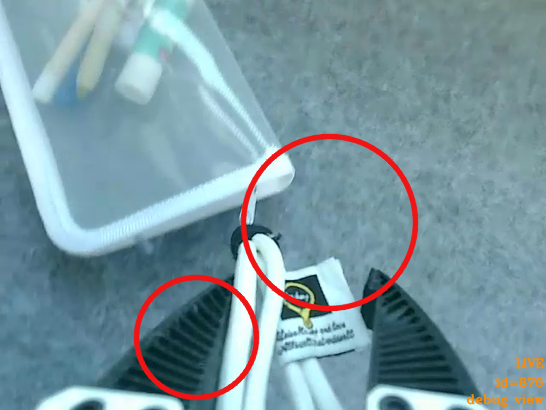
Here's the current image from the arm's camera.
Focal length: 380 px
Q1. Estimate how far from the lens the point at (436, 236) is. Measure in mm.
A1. around 228 millimeters

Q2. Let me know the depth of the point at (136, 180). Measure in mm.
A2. around 215 millimeters

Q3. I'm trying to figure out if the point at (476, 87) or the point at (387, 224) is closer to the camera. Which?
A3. the point at (387, 224)

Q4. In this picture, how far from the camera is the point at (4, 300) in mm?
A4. around 190 millimeters

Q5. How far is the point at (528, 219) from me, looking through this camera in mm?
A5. around 238 millimeters

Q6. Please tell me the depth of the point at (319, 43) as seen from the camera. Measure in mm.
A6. around 261 millimeters

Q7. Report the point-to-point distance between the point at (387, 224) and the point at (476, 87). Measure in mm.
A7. around 123 millimeters

